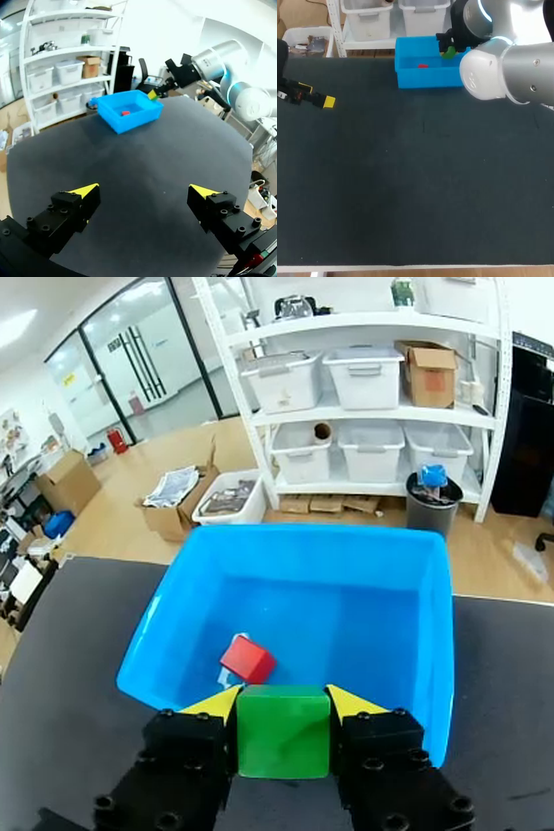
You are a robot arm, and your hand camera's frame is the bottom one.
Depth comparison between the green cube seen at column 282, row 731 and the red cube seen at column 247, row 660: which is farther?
the red cube
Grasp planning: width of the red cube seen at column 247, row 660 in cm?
4.1 cm
